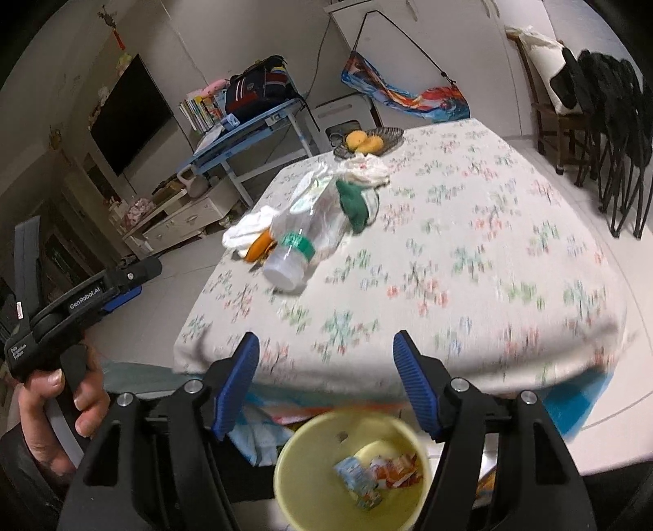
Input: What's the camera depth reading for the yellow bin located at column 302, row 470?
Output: roughly 12.4 inches
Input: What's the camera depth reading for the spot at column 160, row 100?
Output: roughly 48.5 inches
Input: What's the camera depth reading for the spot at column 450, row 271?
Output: roughly 7.6 inches
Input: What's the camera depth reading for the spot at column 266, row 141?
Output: roughly 57.5 inches
